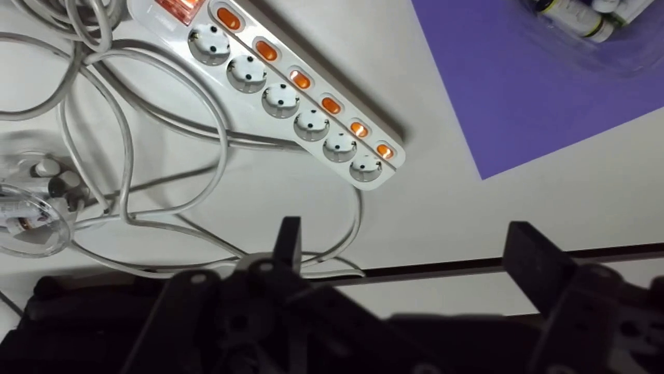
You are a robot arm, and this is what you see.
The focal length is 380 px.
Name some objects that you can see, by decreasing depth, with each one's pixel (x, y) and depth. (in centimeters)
- clear plastic bowl: [50, 239], 48.6 cm
- small bottle: [72, 181], 48.6 cm
- small bottle: [47, 168], 47.0 cm
- small bottle: [52, 187], 46.4 cm
- small bottle: [10, 207], 45.6 cm
- purple paper sheet: [515, 102], 44.3 cm
- clear plastic bowl: [633, 49], 40.0 cm
- white power strip: [213, 65], 36.8 cm
- white power cable: [67, 22], 36.2 cm
- white power strip: [233, 43], 35.7 cm

